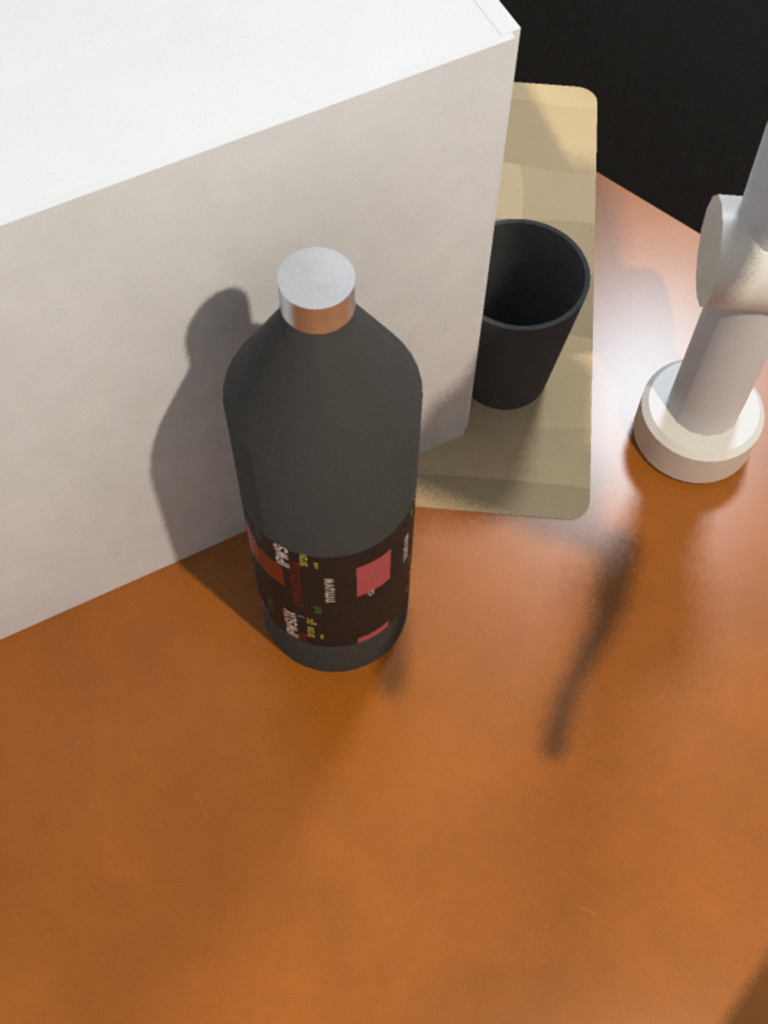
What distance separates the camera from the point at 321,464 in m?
0.53

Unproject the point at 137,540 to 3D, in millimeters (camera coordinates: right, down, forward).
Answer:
(-143, 16, 722)

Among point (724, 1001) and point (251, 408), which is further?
point (724, 1001)

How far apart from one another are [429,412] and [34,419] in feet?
0.86

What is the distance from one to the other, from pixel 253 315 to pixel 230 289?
2.7cm

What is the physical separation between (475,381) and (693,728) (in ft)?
0.83

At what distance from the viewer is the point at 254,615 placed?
75.0 centimetres

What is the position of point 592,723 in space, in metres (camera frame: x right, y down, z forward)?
(0.120, 0.122, 0.721)

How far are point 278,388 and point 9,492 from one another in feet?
0.61

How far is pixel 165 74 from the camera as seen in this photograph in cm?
51.5

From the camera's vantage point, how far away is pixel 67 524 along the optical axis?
672 millimetres

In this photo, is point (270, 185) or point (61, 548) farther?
point (61, 548)

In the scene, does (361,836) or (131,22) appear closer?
(131,22)

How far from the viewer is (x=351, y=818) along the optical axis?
2.277 ft

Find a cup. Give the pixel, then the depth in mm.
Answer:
(526, 296), 807 mm

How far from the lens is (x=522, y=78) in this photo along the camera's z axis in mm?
1192

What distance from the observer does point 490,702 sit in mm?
727

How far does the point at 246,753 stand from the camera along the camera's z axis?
711 mm
